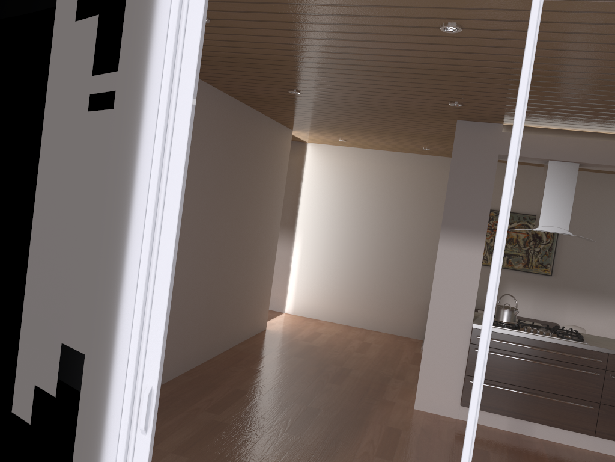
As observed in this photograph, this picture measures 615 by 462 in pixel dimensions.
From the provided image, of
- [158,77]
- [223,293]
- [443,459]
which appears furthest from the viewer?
[223,293]

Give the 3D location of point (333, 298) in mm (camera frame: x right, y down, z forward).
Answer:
(403, 1033, 8215)

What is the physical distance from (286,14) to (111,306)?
5.56 feet

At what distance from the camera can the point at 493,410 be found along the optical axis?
15.5ft

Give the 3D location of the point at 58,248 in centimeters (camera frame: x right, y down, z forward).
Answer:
(-90, 6, 192)

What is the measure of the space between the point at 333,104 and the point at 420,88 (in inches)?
48.3

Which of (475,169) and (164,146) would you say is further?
(475,169)

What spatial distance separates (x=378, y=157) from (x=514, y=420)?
14.3 feet

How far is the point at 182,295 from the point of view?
16.0ft

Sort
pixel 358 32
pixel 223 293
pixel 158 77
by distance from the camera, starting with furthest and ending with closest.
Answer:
1. pixel 223 293
2. pixel 358 32
3. pixel 158 77

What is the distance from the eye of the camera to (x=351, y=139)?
7.24m

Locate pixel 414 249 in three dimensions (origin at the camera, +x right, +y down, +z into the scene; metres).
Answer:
(1.58, 0.28, 7.86)

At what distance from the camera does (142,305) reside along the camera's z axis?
184cm

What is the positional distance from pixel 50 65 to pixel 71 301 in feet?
2.80

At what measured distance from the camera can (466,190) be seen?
4.83m

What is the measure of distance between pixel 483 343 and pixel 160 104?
1.29 meters

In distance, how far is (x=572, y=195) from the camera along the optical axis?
15.3 feet

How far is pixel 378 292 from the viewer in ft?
26.3

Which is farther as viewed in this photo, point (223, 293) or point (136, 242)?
point (223, 293)

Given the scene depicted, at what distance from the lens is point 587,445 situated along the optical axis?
4575 millimetres

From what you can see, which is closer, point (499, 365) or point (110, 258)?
point (110, 258)

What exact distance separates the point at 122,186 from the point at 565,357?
13.5 feet

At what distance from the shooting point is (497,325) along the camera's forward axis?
476cm
